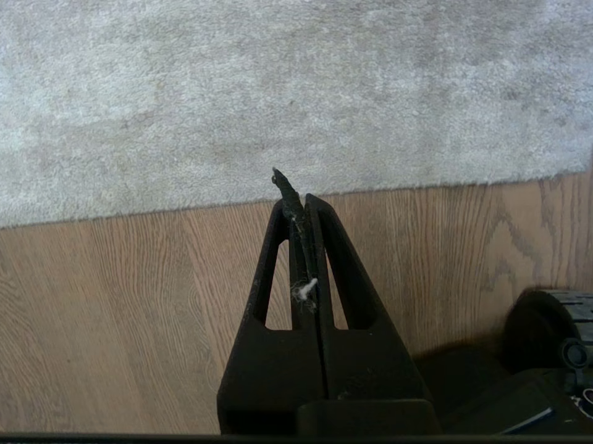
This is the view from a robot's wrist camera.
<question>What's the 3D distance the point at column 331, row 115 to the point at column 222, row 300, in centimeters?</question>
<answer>28.2</answer>
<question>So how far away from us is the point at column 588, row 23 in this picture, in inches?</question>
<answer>16.4</answer>
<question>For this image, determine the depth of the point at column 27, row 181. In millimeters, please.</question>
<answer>456</answer>
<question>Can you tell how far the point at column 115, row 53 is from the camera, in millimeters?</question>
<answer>409</answer>
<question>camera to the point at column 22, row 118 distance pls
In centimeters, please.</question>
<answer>42.9</answer>
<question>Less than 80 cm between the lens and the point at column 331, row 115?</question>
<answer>Yes</answer>
